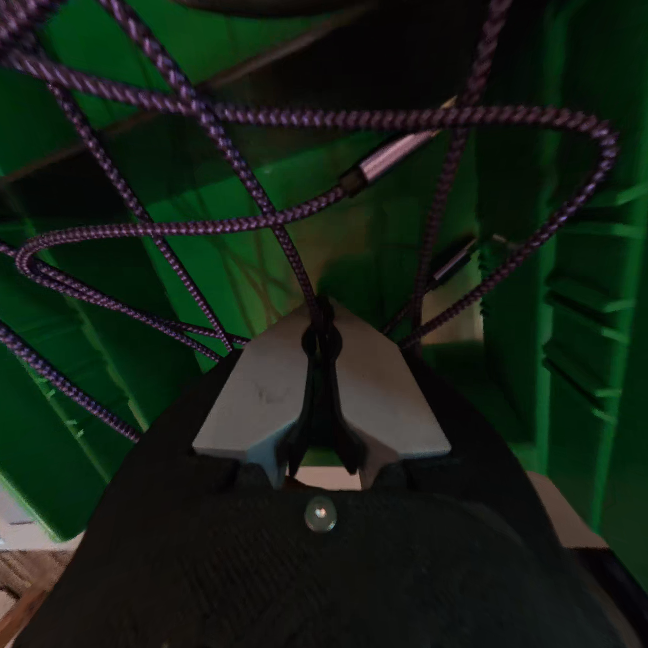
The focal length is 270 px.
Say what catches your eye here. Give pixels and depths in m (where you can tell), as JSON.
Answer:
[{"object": "purple braided cable", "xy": [280, 224]}, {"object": "green bin", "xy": [182, 42], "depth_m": 0.121}]

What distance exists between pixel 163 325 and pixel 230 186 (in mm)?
78

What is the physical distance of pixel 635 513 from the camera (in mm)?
68

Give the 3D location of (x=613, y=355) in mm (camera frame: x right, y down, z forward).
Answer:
(69, 7, 65)

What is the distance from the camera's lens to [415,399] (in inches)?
3.03

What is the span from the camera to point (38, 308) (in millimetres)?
118

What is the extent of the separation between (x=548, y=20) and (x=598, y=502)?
0.128 m

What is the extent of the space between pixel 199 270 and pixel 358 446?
0.464 feet

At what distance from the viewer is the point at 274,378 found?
0.274 feet

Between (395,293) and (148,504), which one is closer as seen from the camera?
(148,504)

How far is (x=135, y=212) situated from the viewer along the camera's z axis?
0.268 ft

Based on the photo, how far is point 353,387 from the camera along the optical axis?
0.264 feet

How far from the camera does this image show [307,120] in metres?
0.059

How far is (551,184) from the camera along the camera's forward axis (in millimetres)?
73

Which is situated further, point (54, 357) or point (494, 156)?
point (54, 357)

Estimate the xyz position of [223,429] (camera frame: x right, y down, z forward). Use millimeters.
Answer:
(-25, 27, 68)

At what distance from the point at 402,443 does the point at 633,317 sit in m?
0.058
